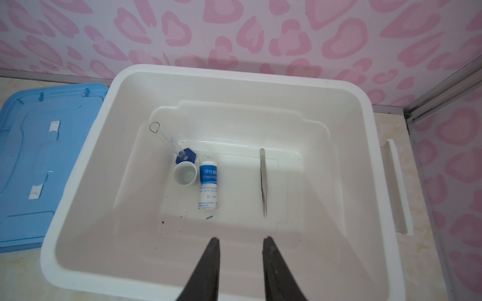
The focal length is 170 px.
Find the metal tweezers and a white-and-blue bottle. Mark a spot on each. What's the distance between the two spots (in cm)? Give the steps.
Metal tweezers: pixel (263, 182), depth ≈ 34.0 cm
White-and-blue bottle: pixel (208, 185), depth ≈ 30.8 cm
Gap across the image ≈ 10.6 cm
Depth gap = 34.0 − 30.8 = 3.2 cm
Straight-line distance = √(gap across the image² + depth gap²) = √(10.6² + 3.2²) = 11.1 cm
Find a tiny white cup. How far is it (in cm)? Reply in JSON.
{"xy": [185, 173], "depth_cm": 32.3}
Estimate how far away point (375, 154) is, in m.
0.18
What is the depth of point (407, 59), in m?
0.31
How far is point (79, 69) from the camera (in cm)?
44.5
